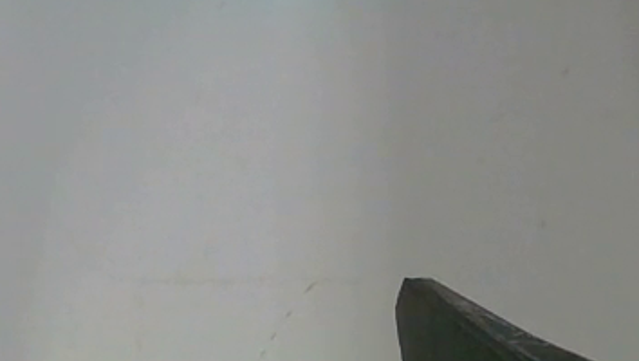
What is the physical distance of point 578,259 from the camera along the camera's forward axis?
0.47 metres

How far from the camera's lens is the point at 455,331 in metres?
0.12

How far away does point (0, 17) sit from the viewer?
0.45 meters

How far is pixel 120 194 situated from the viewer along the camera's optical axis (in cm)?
42.2

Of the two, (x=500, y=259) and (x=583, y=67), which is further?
(x=583, y=67)

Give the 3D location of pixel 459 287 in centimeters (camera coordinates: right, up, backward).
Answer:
(7.4, -5.9, -44.6)

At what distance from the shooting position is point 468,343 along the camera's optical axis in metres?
0.12

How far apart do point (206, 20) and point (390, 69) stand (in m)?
0.12

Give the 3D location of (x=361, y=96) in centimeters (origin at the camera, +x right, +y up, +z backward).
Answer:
(2.3, 5.0, -47.6)

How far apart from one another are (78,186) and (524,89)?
0.901 feet

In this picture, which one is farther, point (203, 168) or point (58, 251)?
point (203, 168)

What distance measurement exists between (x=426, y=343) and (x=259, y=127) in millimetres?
327

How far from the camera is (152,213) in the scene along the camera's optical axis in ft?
1.39

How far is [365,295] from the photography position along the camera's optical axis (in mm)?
433

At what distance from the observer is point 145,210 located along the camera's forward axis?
0.42 metres

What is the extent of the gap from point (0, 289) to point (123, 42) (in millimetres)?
164

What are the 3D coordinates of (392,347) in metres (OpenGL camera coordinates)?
(0.037, -0.089, -0.426)

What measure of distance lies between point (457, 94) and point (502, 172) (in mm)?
54

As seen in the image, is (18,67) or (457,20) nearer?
(18,67)

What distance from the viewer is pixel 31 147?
421mm

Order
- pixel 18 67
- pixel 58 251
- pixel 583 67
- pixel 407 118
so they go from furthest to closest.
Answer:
pixel 583 67 > pixel 407 118 > pixel 18 67 > pixel 58 251

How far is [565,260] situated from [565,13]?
0.538ft

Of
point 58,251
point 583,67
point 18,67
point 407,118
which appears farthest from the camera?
point 583,67
